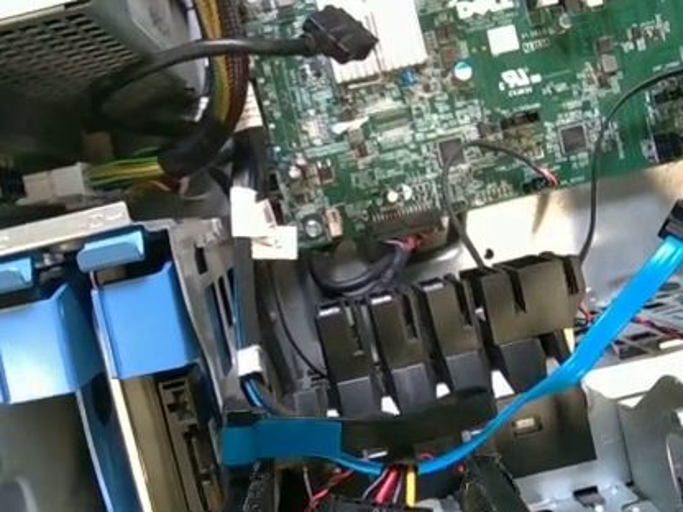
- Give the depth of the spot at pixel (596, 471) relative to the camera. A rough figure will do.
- 0.24 m
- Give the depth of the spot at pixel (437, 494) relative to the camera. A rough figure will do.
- 0.24 m
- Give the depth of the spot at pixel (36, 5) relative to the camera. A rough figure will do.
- 0.16 m
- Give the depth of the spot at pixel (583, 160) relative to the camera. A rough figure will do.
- 0.31 m
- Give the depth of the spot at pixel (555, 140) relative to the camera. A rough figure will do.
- 0.31 m
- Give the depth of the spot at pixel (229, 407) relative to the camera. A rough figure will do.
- 0.20 m
